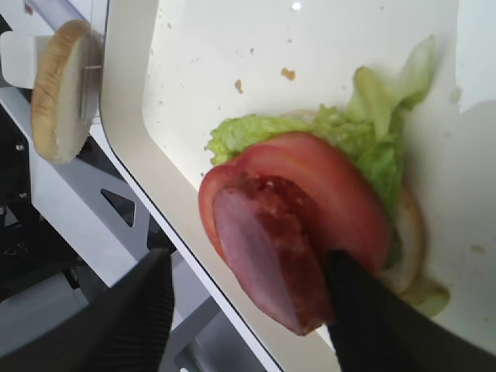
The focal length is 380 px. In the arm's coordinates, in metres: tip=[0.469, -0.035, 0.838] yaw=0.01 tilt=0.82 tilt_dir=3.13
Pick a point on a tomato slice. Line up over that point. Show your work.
Tomato slice: pixel (341, 194)
Where the gripper would land: (260, 272)
Gap right in the image ≈ 0.014 m
Gap up in the image ≈ 0.027 m
Image right, in the arm's axes = (cos(yaw), sin(yaw)) = (cos(0.01), sin(0.01)) = (1.000, 0.010)
Image up, in the arm's axes = (-sin(yaw), cos(yaw)) = (-0.010, 1.000)
Move = gap right · image right + gap up · image up = 0.014 · (1.000, 0.010) + 0.027 · (-0.010, 1.000) = (0.014, 0.027) m
Target = tip + move = (0.469, -0.035) + (0.014, 0.027) = (0.483, -0.008) m
Length of the move = √(0.014² + 0.027²) = 0.030 m
Lined up to begin with (within 0.02 m)? 0.030 ≥ 0.02, so no
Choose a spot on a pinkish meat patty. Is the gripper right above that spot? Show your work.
Pinkish meat patty: pixel (272, 248)
Where the gripper would land: (260, 272)
Gap right in the image ≈ 0.007 m
Gap up in the image ≈ 0.014 m
Image right, in the arm's axes = (cos(yaw), sin(yaw)) = (cos(0.01), sin(0.01)) = (1.000, 0.010)
Image up, in the arm's axes = (-sin(yaw), cos(yaw)) = (-0.010, 1.000)
Move = gap right · image right + gap up · image up = 0.007 · (1.000, 0.010) + 0.014 · (-0.010, 1.000) = (0.007, 0.014) m
Target = tip + move = (0.469, -0.035) + (0.007, 0.014) = (0.476, -0.021) m
Length of the move = √(0.007² + 0.014²) = 0.016 m
Lined up (within 0.02 m)? 0.016 < 0.02, so yes
